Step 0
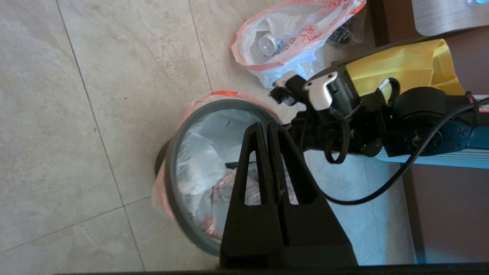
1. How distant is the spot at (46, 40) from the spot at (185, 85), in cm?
31.7cm.
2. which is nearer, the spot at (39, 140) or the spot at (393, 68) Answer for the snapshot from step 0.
The spot at (39, 140).
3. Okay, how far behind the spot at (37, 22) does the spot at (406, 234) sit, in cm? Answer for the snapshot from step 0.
65.2cm.
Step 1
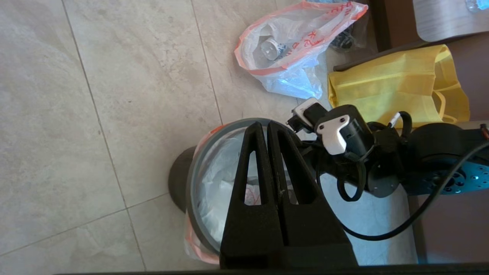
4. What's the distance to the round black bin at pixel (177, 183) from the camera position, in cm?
63.2cm.
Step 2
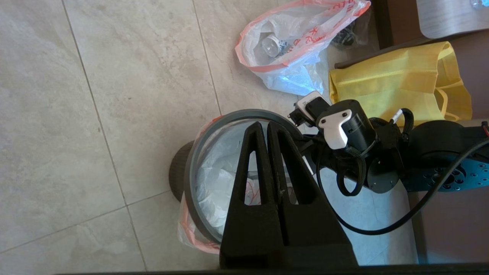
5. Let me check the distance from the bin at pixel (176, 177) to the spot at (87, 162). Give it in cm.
20.4cm.
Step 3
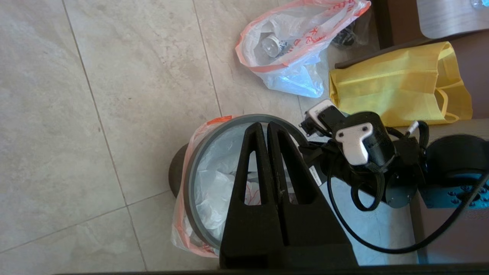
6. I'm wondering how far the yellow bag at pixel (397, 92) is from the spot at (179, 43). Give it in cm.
68.1cm.
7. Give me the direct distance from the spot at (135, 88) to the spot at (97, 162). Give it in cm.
20.4cm.
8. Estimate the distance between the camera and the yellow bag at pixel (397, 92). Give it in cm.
78.0cm.
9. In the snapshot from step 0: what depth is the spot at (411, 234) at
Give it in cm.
120.5cm.
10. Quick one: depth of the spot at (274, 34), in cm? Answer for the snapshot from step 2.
73.8cm.
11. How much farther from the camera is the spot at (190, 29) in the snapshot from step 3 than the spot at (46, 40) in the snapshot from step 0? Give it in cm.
15.5cm.
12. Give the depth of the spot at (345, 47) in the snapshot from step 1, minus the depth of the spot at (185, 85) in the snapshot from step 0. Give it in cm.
25.9cm.
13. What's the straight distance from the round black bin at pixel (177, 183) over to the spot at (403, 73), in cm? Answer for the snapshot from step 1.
72.0cm.
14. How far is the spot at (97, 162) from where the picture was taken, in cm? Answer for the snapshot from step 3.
58.0cm.
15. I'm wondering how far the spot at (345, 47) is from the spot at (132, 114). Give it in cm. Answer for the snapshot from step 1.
80.3cm.
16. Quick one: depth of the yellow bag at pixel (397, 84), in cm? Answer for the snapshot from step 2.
76.6cm.
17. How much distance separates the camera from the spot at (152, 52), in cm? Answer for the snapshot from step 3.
64.6cm.
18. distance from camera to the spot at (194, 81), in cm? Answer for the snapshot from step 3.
69.6cm.
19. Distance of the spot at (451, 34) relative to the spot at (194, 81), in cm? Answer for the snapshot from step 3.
66.2cm.
